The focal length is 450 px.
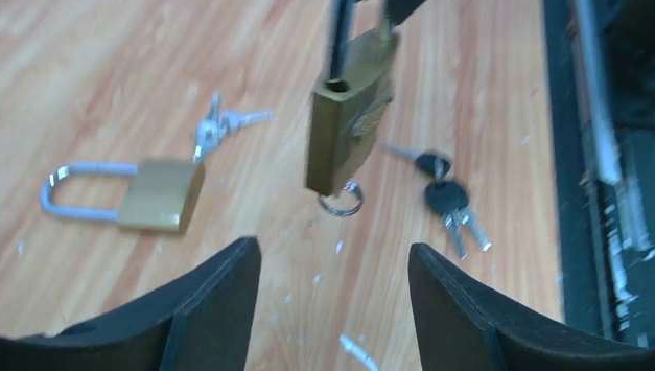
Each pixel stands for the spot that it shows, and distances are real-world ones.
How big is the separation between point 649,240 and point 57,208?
39.6 centimetres

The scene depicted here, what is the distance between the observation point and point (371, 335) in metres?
0.258

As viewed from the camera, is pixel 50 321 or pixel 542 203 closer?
pixel 50 321

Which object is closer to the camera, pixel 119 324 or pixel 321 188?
pixel 119 324

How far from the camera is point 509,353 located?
6.2 cm

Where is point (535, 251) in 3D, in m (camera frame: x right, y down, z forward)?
(0.132, 0.042, 0.284)

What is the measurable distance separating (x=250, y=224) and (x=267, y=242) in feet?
0.066

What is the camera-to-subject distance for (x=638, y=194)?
30.4 cm

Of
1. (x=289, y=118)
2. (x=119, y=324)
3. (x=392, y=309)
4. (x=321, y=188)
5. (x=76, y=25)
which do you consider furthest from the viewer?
(x=76, y=25)

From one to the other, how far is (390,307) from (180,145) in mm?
203

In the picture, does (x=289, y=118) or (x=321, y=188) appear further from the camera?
(x=289, y=118)

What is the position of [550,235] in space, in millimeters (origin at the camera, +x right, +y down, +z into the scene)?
(144, 32, 289)

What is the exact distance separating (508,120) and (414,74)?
8.7 cm

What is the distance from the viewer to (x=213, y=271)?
11.2 cm

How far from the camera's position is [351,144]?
0.108 m

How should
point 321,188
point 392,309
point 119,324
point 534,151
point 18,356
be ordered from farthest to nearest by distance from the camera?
point 534,151
point 392,309
point 321,188
point 119,324
point 18,356

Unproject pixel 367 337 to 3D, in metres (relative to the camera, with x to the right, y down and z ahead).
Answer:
(0.023, 0.087, 0.258)

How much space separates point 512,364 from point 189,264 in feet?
0.851

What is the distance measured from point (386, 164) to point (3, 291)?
0.881 ft

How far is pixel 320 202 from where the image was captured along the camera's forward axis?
0.314 metres

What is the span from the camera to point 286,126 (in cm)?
35.7

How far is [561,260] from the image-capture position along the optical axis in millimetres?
282

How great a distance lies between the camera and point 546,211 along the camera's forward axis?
0.300m
